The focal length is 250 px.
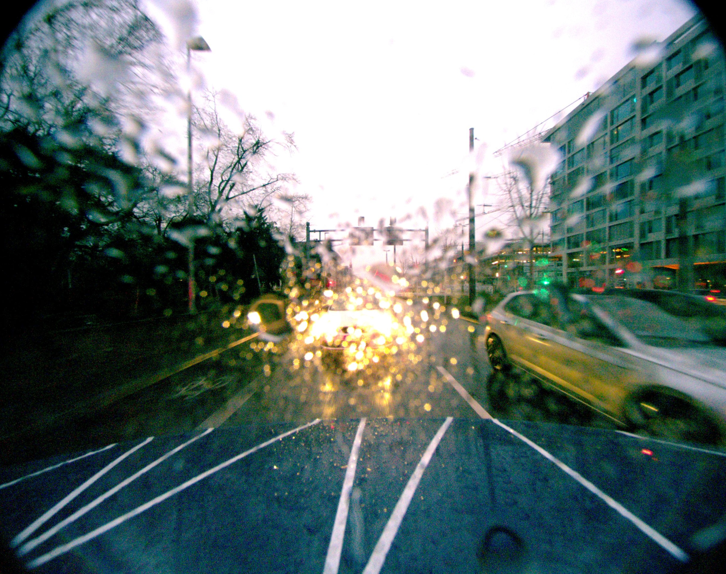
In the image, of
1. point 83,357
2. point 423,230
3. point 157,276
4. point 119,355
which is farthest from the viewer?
point 423,230

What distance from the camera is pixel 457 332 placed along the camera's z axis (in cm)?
898

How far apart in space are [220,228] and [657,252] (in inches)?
1980

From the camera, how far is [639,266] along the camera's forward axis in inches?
1376

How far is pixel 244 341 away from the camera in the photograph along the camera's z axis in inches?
314

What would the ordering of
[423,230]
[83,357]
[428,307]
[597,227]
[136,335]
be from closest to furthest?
1. [83,357]
2. [136,335]
3. [428,307]
4. [423,230]
5. [597,227]

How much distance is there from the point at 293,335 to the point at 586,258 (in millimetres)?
56338

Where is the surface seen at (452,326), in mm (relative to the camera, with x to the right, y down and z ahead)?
(3514, 1478, 10223)

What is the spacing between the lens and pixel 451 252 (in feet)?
60.8

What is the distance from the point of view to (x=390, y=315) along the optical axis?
5.89 meters

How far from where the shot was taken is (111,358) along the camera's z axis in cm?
466

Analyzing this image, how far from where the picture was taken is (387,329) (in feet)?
20.4

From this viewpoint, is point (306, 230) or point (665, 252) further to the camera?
point (665, 252)

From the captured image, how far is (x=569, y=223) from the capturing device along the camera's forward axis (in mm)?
49697

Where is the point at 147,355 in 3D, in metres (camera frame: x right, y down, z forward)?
(-4.62, 1.39, 5.43)

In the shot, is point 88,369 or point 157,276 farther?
point 157,276

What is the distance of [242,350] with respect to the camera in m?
7.29

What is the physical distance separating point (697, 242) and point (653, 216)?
229 inches

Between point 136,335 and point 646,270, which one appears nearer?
point 136,335

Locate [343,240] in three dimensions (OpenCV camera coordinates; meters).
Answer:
(-1.94, -4.55, 23.63)

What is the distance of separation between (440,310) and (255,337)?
11.0 m

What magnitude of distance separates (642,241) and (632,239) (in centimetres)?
374

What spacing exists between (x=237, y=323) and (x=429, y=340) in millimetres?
6731
